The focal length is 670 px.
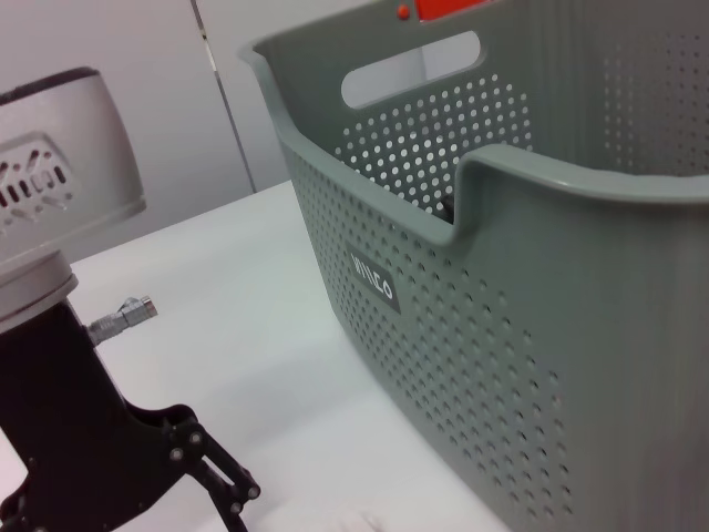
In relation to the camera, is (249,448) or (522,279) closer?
(522,279)

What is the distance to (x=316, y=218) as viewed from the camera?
15.53 inches

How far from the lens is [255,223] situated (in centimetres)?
66.6

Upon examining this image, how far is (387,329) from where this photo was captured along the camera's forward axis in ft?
1.087

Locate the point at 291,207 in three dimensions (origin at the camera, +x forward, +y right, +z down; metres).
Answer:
(0.682, -0.070, -0.062)

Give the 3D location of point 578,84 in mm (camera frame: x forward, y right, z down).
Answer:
(494, 159, -135)

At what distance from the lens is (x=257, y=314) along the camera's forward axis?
1.698ft

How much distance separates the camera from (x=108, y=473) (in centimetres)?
27.5

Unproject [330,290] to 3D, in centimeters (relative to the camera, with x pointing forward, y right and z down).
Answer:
(44.7, -2.0, 1.5)

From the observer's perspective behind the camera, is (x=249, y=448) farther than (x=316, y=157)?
Yes

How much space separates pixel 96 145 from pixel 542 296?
0.156 metres

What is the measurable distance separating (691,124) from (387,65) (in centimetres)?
44.3

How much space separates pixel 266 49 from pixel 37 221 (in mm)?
223

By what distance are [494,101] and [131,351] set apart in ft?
1.088

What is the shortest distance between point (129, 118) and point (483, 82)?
1.407 feet

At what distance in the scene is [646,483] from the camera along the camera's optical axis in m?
0.200

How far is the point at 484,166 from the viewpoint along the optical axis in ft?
0.584

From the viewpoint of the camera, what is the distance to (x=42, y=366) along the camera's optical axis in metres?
0.253

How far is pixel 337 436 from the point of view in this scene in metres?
0.384

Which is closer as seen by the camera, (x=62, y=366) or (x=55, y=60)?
(x=62, y=366)

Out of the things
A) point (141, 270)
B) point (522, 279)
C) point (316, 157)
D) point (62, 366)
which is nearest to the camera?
point (522, 279)

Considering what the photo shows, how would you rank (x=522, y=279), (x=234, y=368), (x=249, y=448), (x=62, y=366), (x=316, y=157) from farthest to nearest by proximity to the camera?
1. (x=234, y=368)
2. (x=249, y=448)
3. (x=316, y=157)
4. (x=62, y=366)
5. (x=522, y=279)

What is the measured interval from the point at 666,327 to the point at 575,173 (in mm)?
46
